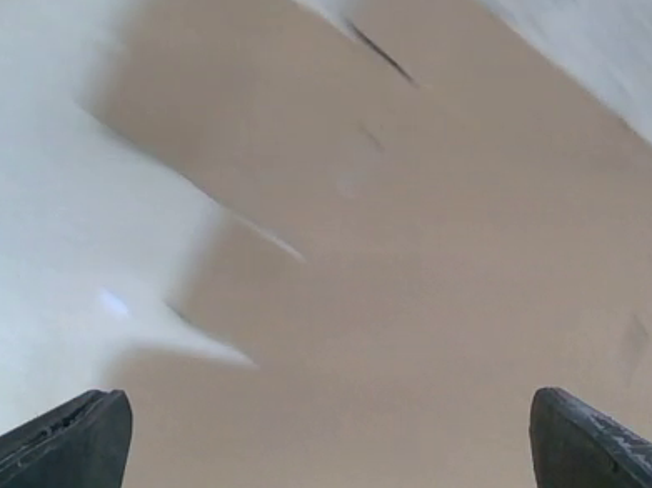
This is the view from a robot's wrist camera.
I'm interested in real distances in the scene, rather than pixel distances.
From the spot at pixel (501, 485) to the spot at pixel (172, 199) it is 0.200m.
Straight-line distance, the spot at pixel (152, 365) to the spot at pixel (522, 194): 0.189m.
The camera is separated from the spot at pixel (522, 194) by 0.344m.
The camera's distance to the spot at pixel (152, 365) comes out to 0.281m.
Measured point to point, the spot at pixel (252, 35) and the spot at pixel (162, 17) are 0.036m apart.
